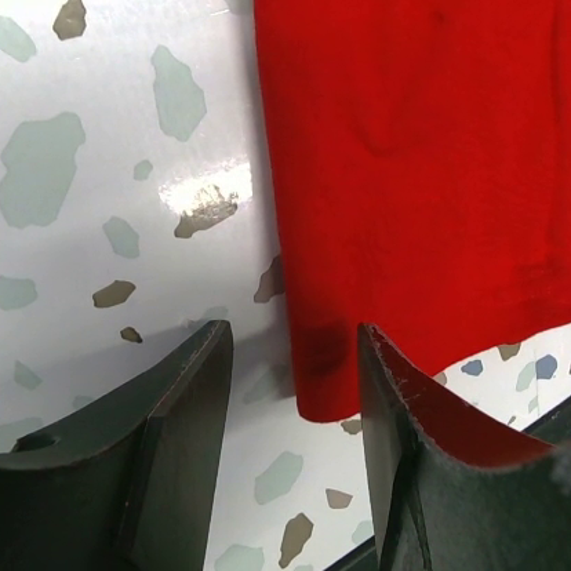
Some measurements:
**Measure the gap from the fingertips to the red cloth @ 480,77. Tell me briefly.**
From the end effector fingertips to the red cloth @ 480,77 it is 10.3 centimeters.

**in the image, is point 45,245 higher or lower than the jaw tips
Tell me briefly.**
Point 45,245 is higher in the image.

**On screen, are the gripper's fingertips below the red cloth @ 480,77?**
Yes.

